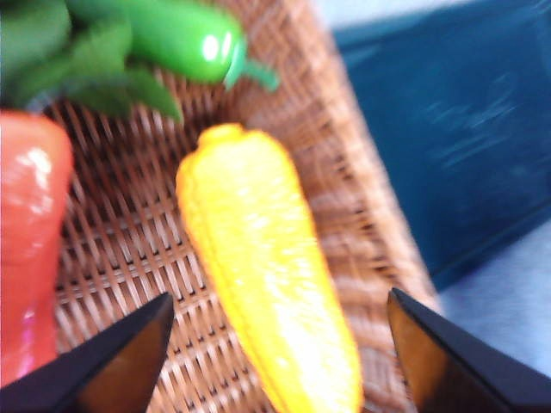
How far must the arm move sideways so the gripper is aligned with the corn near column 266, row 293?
0.007m to the left.

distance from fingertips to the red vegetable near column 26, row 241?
Something like 0.086m.

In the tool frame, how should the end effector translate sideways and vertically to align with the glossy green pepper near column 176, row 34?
The gripper should go 0.042m to the left and 0.080m up.

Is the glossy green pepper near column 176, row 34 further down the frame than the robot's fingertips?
No.

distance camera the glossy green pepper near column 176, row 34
About 0.152m from the camera.

